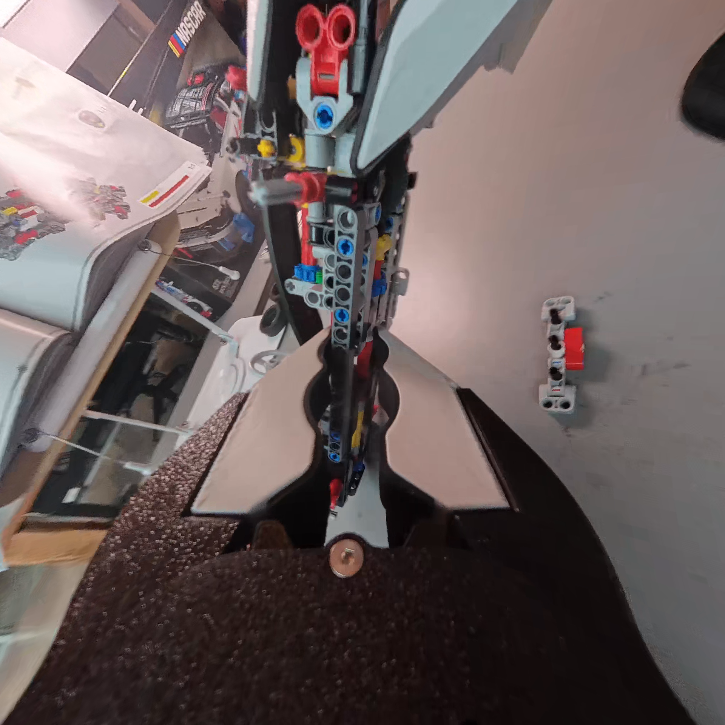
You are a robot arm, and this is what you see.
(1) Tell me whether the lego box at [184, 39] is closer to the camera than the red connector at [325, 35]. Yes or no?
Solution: no
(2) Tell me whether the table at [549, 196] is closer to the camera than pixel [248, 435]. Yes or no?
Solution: no
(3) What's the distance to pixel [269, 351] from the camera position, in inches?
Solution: 15.2 inches
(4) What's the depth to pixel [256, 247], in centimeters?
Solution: 57.1 centimeters
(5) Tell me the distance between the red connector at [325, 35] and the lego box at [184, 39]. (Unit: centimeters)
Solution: 60.1 centimeters
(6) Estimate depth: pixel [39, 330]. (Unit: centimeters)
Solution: 24.1 centimeters
